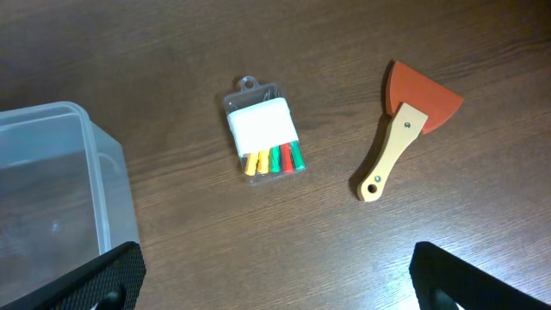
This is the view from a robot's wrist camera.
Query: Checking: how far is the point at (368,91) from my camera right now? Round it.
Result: 36 centimeters
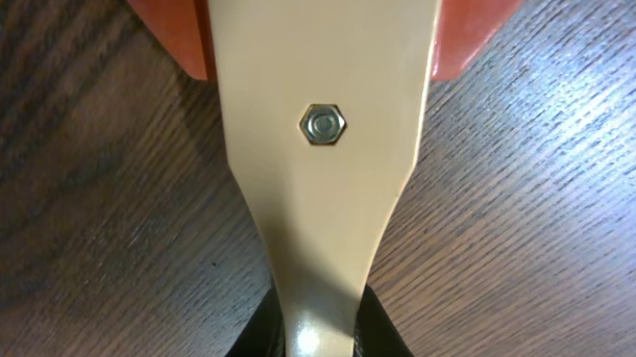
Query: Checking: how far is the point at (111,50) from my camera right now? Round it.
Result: 7 centimeters
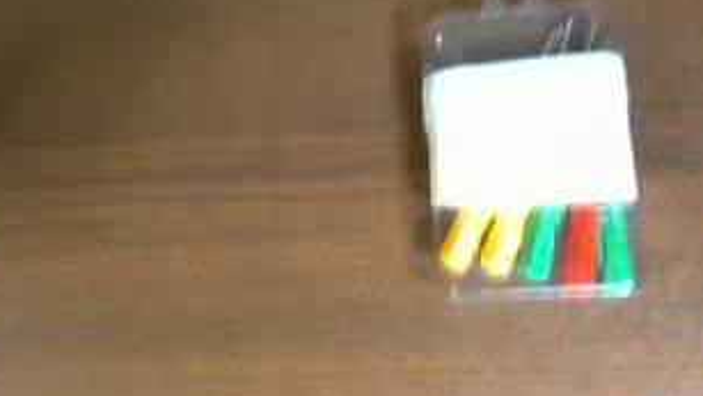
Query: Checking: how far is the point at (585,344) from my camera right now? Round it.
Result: 30 centimeters
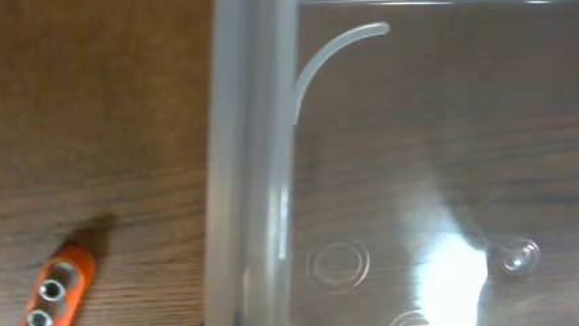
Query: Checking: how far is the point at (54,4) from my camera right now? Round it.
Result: 14 centimeters
